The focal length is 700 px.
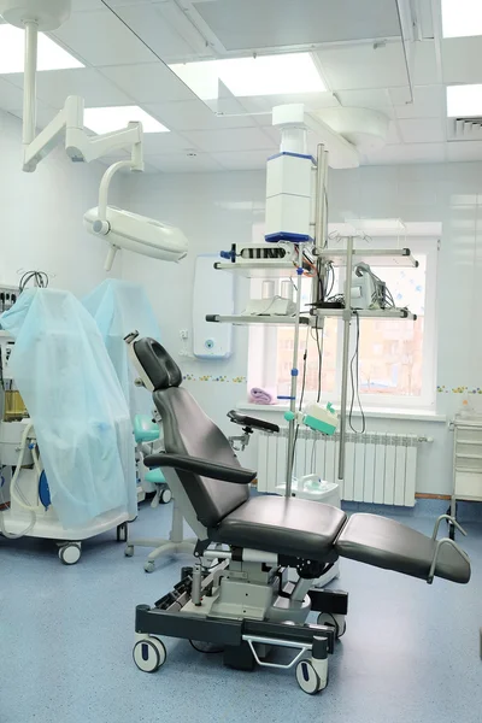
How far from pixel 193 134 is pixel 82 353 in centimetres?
181

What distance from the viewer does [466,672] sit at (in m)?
2.61

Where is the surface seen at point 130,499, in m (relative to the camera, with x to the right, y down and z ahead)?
(-0.61, 0.77, 3.93)

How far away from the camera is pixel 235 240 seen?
5555 millimetres

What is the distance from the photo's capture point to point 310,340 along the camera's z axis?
221 inches

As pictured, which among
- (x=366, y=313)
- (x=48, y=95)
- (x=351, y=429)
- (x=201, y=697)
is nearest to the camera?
(x=201, y=697)

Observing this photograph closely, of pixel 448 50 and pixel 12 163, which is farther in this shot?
pixel 12 163

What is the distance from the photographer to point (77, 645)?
8.97ft

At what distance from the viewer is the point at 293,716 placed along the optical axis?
2275 millimetres

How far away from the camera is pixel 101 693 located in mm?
2375

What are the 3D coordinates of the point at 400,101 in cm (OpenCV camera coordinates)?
(80, -130, 353)

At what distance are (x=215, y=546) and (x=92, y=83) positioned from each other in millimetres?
2618

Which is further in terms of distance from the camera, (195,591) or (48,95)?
(48,95)

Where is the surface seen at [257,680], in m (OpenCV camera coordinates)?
(0.06, 1.13, 2.49)

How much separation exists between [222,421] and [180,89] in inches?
103

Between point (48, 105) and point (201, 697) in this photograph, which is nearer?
point (201, 697)

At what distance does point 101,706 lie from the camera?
2.29 m

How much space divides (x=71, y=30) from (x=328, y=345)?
3.17 m

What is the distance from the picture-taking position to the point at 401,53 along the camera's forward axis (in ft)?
9.46

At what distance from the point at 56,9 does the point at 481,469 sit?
3691mm

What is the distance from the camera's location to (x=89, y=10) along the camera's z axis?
2980 millimetres

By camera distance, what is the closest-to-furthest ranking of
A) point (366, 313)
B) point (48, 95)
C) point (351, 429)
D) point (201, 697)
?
point (201, 697) < point (366, 313) < point (48, 95) < point (351, 429)

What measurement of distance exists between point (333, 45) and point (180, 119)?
69.6 inches
